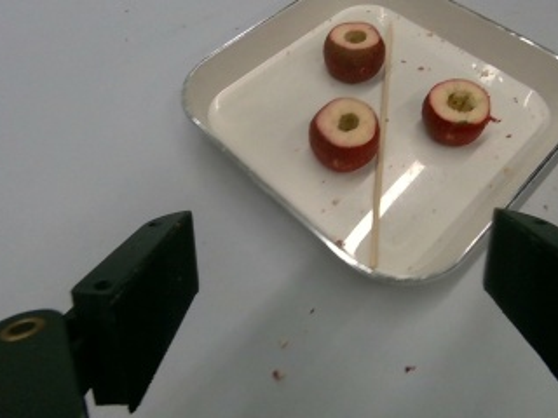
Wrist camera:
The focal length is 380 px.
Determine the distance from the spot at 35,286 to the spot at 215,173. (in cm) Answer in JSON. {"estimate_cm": 8.7}
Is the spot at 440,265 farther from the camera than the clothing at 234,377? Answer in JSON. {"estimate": null}
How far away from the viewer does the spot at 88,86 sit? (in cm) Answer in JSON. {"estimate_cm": 21.3}
